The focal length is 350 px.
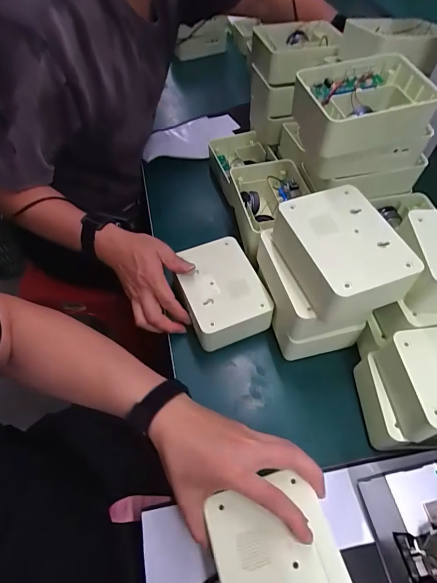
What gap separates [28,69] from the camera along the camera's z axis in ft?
1.392

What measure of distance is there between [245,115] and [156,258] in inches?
18.27

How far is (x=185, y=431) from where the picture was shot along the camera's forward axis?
1.076ft

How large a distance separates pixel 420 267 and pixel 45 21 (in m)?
0.500

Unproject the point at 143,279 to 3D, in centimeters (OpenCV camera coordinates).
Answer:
(-9.9, -1.6, 46.2)

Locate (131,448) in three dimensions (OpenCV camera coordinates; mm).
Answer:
(-124, 222, 494)

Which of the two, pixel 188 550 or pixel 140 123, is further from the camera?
pixel 140 123

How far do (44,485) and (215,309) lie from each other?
0.277 metres

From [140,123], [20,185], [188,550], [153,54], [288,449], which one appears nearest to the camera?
[288,449]

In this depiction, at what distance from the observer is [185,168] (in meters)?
0.670

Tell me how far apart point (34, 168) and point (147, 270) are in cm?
23.7

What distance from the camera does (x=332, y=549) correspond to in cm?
29.5

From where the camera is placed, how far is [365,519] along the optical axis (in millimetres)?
373

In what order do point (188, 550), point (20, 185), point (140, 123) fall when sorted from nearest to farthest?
point (188, 550), point (20, 185), point (140, 123)

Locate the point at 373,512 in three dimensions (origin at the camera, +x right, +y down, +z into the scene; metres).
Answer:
(0.167, 0.237, 0.375)

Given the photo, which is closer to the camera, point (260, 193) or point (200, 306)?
point (200, 306)

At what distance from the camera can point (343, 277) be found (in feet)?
1.110

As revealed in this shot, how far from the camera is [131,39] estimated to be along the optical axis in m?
0.498

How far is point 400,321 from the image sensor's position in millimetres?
419

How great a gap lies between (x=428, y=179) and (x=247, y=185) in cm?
30.1

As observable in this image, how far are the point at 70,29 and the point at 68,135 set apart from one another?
0.125 meters

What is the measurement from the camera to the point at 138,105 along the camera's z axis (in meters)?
0.661

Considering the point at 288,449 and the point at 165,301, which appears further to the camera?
the point at 165,301
